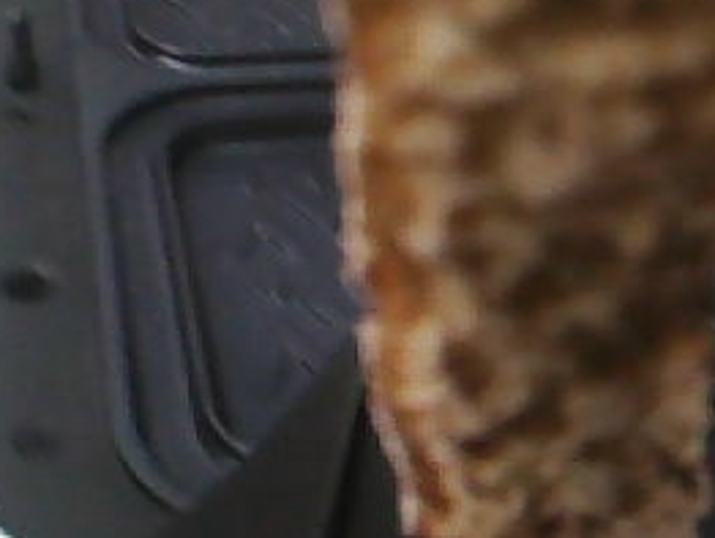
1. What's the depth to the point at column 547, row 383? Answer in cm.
approximately 6.9 cm
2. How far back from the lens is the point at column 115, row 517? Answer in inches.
approximately 8.0 in
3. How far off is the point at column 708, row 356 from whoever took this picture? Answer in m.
approximately 0.072 m
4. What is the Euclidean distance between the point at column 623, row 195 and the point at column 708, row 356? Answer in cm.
approximately 1.6 cm
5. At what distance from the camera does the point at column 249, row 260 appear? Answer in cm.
approximately 24.7 cm
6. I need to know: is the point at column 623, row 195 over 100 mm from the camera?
no
